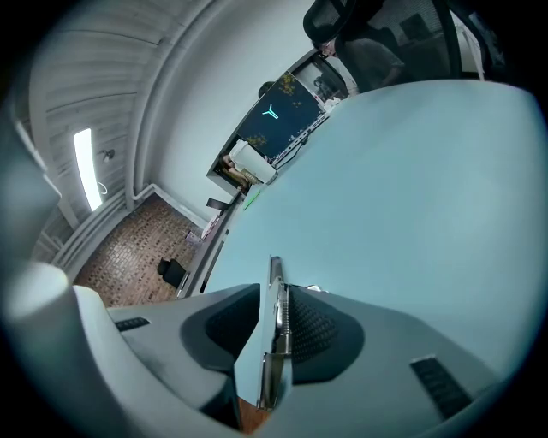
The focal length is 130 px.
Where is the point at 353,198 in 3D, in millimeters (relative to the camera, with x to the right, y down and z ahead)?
(100, -25, 149)

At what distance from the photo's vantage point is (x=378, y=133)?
0.167 m

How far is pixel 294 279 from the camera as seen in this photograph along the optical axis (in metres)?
0.148

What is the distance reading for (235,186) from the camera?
7.850 feet

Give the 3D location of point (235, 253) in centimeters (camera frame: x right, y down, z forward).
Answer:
(-11.1, 10.4, 35.5)

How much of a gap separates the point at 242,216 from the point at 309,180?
0.367 m

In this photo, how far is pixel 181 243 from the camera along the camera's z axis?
223.2 centimetres

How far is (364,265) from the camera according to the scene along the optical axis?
0.313ft

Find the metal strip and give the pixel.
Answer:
[274,343]

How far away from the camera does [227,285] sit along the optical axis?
27.5cm

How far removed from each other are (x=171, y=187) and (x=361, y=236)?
3071 mm

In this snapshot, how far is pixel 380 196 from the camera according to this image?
118 mm

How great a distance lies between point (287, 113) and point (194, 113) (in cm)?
188.1

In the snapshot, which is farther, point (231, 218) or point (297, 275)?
point (231, 218)

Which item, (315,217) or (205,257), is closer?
(315,217)

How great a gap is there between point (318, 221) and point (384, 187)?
95 mm

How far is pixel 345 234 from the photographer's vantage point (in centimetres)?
13.0

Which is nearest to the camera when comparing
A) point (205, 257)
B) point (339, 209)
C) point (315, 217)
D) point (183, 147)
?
point (339, 209)
